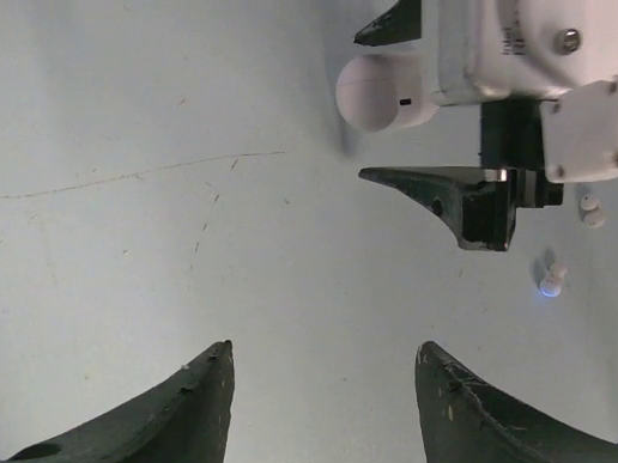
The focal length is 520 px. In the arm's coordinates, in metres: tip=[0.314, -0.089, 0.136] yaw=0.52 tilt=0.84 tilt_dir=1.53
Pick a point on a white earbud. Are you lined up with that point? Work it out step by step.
White earbud: at (382, 101)
Spot straight below the gripper: (193, 286)
Error right in the image ≈ 0.098 m
Error up in the image ≈ 0.093 m
Image right, in the arm's axes = (cos(yaw), sin(yaw)) = (cos(0.52), sin(0.52)) = (0.868, 0.497)
Image up, in the arm's axes = (-sin(yaw), cos(yaw)) = (-0.497, 0.868)
Move = error right × image right + error up × image up = 0.098 × (0.868, 0.497) + 0.093 × (-0.497, 0.868) = (0.039, 0.129) m
New position = tip + move = (0.314, -0.089) + (0.039, 0.129) = (0.353, 0.040) m
Length of the move = √(0.039² + 0.129²) = 0.135 m
Lined up (within 0.02 m)? 0.135 ≥ 0.02, so no
